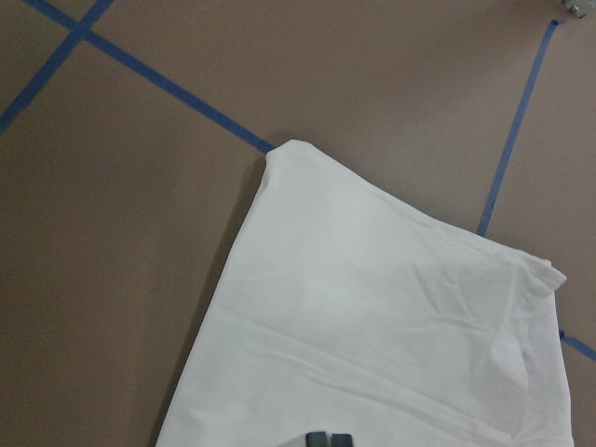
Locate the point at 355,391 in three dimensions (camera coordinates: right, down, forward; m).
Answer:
(0.047, 0.137, 0.358)

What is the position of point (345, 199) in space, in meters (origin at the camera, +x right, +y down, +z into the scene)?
(0.042, -0.024, 0.388)

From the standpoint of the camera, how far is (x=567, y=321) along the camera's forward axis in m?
0.440

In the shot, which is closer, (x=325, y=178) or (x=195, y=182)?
(x=195, y=182)

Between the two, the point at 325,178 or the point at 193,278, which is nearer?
the point at 193,278

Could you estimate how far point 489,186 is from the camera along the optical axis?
446 millimetres

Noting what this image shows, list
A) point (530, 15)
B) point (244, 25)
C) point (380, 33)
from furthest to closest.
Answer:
point (530, 15)
point (380, 33)
point (244, 25)

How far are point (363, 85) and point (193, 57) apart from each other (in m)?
0.161

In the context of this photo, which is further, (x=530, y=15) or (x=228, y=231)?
(x=530, y=15)

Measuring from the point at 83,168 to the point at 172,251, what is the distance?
91 millimetres

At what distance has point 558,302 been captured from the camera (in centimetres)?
44.2

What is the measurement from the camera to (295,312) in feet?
1.163

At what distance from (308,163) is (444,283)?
0.170 meters

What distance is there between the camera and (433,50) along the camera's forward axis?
457mm

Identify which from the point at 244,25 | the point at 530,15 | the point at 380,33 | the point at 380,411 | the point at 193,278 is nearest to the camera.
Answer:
the point at 193,278

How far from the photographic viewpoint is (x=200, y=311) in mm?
332

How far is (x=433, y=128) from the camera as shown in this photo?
43.8 centimetres

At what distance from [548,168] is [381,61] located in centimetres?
22.3

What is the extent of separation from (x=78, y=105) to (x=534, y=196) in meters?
0.444

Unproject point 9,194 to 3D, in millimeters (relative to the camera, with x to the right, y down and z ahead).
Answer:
(-205, -23, 306)

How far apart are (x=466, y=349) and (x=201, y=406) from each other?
240mm

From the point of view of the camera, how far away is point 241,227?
1.162 feet

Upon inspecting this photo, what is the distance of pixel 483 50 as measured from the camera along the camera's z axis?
0.480 meters
